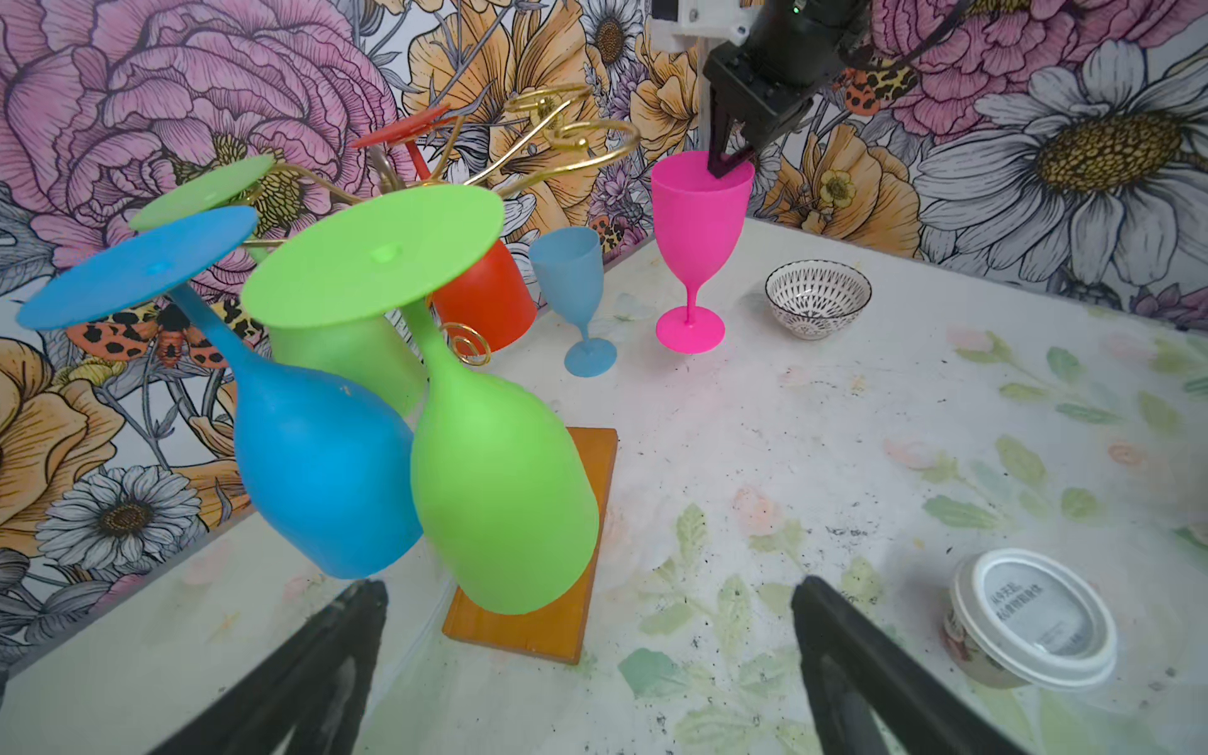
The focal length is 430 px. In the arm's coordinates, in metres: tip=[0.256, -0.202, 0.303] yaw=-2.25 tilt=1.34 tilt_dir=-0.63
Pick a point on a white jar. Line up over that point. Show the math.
White jar: pixel (1029, 627)
Where the gripper would land: below the picture
Offset right in the picture ~ 0.223 m
Offset up in the picture ~ 0.057 m
Picture right, in the arm's axes = (cos(yaw), sin(yaw)) = (cos(-2.25), sin(-2.25)) = (-0.628, -0.778)
Picture up, in the arm's axes = (-sin(yaw), cos(yaw)) = (0.778, -0.628)
Move = offset right * picture right + offset up * picture up = 0.223 * (-0.628, -0.778) + 0.057 * (0.778, -0.628) = (-0.096, -0.209) m
New position = tip + move = (0.256, -0.202) + (-0.096, -0.209) = (0.160, -0.411) m
Length of the move = sqrt((-0.096)**2 + (-0.209)**2) = 0.230 m
Lined up to begin with (within 0.02 m)? 0.230 >= 0.02, so no
